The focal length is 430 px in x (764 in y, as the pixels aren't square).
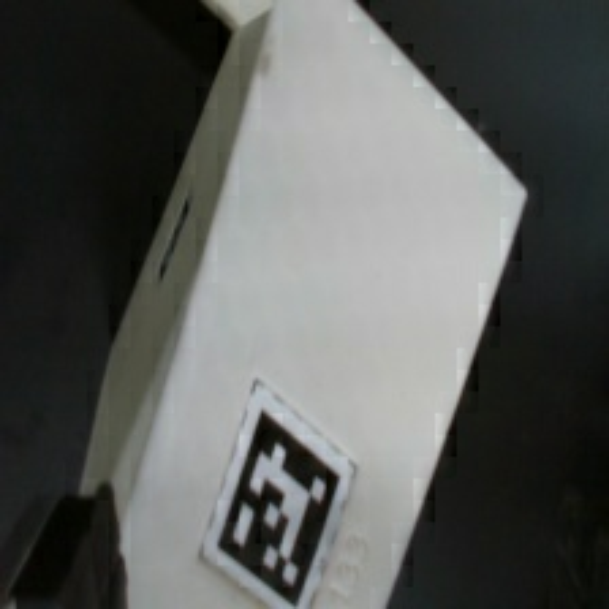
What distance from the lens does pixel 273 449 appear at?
9.1 cm

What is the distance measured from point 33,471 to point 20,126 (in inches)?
4.19

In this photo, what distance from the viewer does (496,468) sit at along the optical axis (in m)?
0.340

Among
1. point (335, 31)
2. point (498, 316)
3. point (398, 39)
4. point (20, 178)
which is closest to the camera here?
point (335, 31)

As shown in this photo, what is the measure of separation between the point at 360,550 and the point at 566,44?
0.962 ft

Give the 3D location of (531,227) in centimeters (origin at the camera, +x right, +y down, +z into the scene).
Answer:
(16.2, -3.0, 31.3)

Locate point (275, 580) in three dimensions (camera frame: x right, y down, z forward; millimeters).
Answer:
(-7, 35, 95)

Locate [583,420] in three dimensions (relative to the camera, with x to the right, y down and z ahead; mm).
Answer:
(230, 57, 361)

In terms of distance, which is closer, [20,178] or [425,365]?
[425,365]

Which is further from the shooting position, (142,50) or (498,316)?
(498,316)

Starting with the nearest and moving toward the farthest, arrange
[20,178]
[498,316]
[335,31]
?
[335,31]
[20,178]
[498,316]

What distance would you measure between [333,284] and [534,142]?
269 millimetres

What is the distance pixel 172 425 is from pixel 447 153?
0.211 feet

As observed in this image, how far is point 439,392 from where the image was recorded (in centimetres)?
9.5

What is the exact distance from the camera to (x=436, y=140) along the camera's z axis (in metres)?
0.089

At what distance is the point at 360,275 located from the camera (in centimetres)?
9.0

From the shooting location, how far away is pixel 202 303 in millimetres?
85

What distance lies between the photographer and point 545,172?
1.016 ft

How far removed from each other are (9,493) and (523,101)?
1.134 feet

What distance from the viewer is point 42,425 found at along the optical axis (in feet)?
0.778

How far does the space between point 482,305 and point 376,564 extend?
0.040 meters

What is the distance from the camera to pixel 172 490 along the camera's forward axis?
0.291 ft
